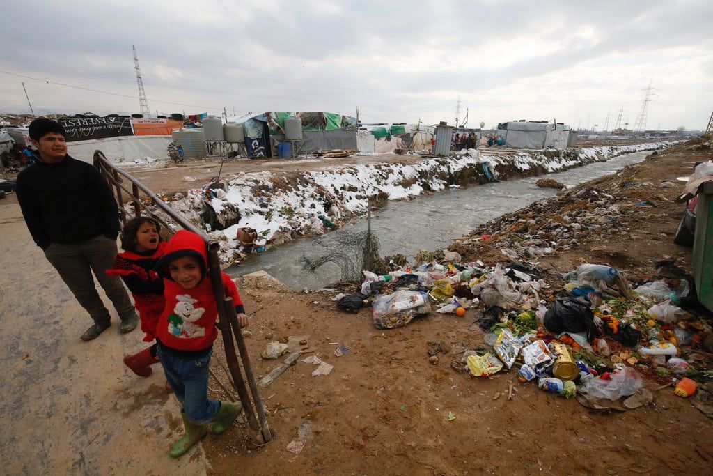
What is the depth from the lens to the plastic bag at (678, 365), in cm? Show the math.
Edges: (666, 365), (690, 365)
True size across the view ≈ 19.5 cm
Apparent size = 690 - 666 = 24 px
Focal length ≈ 310 px
Distance from the camera = focal length * true size / apparent size = 310 * 19.5 / 24 = 251.9 cm
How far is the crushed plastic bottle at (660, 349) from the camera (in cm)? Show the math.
Edges: (638, 348), (677, 349)
True size across the view ≈ 35.0 cm
Apparent size = sqrt((677 - 638)^2 + (349 - 348)^2) = 39 px
Distance from the camera = focal length * true size / apparent size = 310 * 35.0 / 39 = 278.2 cm
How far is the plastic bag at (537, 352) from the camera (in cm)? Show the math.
Edges: (524, 363), (552, 354)
True size across the view ≈ 26.0 cm
Apparent size = sqrt((552 - 524)^2 + (363 - 354)^2) = 29 px
Distance from the camera = focal length * true size / apparent size = 310 * 26.0 / 29 = 277.9 cm
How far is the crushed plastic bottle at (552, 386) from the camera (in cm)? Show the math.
Edges: (538, 384), (563, 386)
True size across the view ≈ 20.8 cm
Apparent size = sqrt((563 - 538)^2 + (386 - 384)^2) = 25 px
Distance from the camera = focal length * true size / apparent size = 310 * 20.8 / 25 = 257.9 cm
